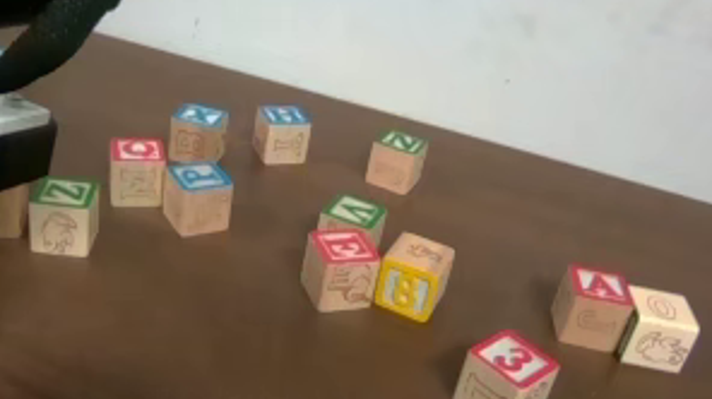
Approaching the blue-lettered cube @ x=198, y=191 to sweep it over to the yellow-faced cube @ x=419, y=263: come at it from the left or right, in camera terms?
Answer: left
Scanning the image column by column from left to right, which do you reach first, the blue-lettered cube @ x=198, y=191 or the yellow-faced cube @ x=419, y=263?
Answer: the blue-lettered cube
